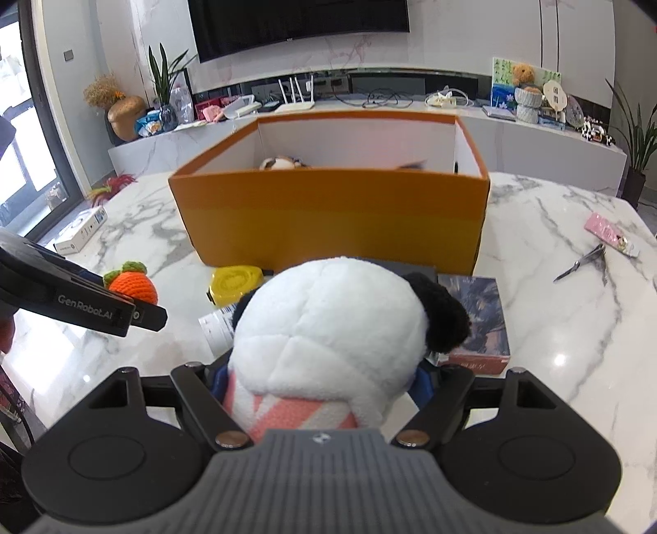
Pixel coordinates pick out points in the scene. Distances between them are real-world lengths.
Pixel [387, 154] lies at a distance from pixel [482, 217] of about 229 mm.
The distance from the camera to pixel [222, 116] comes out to 1533 mm.
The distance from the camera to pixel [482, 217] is 217 mm.
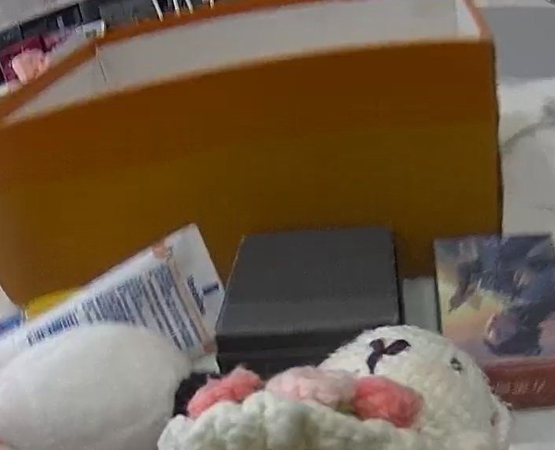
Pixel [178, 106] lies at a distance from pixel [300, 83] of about 55 mm.
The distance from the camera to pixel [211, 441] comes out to 109 mm.
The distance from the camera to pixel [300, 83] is 245 mm.
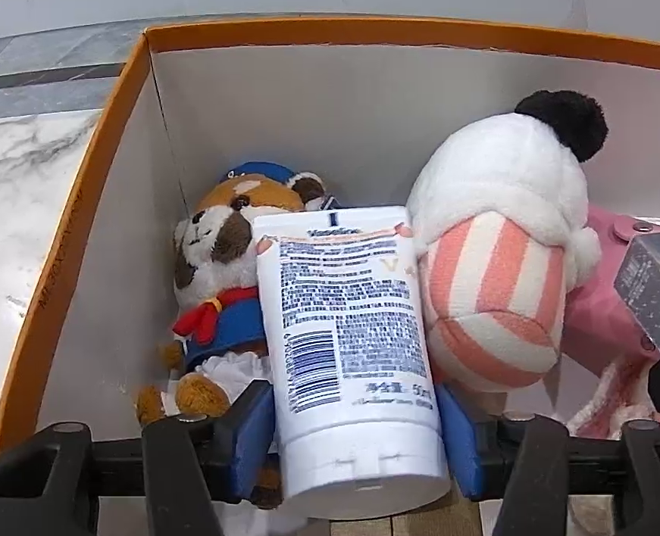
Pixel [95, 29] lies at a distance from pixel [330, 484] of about 1400 mm.
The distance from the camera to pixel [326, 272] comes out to 159 mm.
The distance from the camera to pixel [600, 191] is 267 mm.
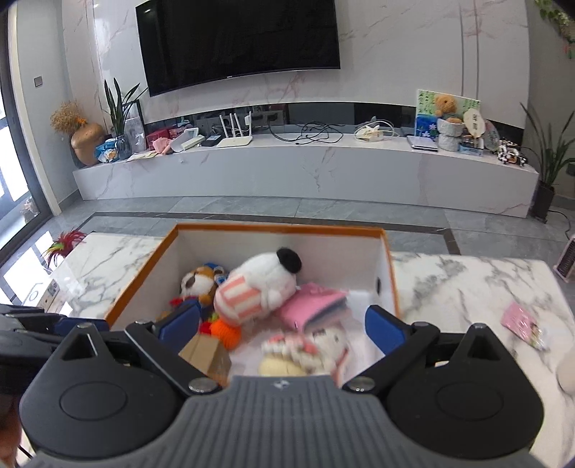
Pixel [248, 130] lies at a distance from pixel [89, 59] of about 1610 mm.
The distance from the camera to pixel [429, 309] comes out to 346 mm.
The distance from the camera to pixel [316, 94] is 1328 mm.
